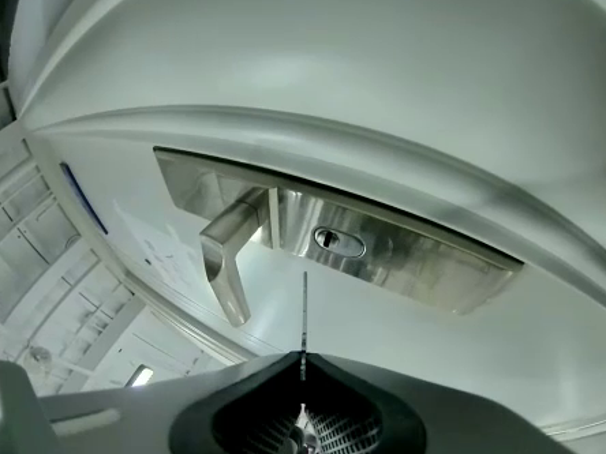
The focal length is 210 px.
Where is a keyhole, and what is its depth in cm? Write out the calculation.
Pixel: (340, 243)
Edge pixels: (312, 234), (365, 251)
Apparent size = sqrt((365 - 312)^2 + (251 - 234)^2) = 56 px
Physical size ≈ 3.9 cm
Distance = focal length * physical size / apparent size = 210 * 3.9 / 56 = 14.6 cm
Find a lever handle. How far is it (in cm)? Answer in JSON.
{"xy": [227, 259], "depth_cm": 13.9}
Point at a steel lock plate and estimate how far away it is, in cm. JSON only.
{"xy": [436, 267], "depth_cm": 12.2}
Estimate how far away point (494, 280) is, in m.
0.105
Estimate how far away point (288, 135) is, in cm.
7.9
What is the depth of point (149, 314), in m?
1.694
